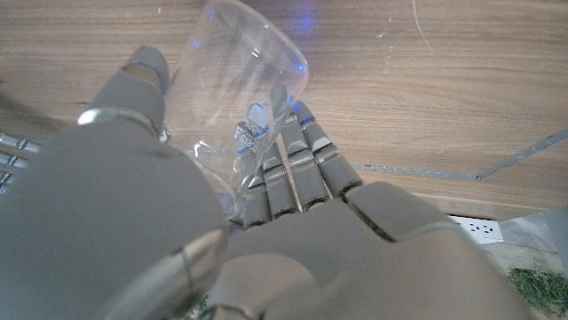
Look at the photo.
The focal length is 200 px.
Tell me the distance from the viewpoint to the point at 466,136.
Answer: About 10.4 in
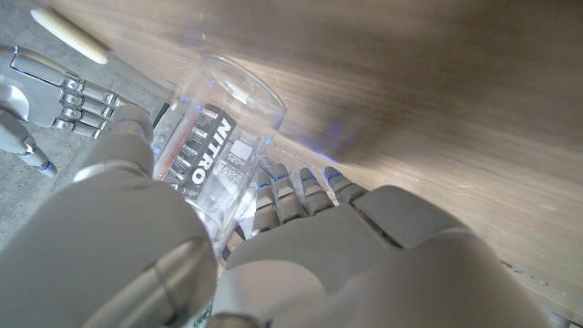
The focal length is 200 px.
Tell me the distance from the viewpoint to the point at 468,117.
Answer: About 2.5 in
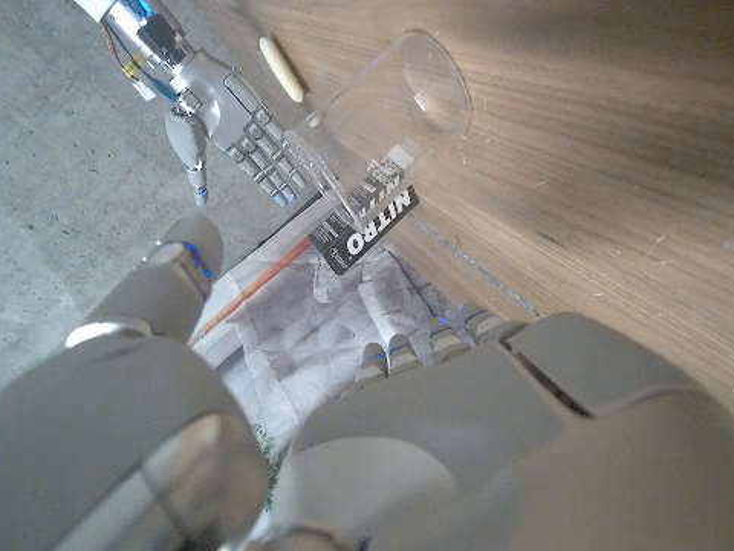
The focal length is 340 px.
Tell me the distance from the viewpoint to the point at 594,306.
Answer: About 9.3 in
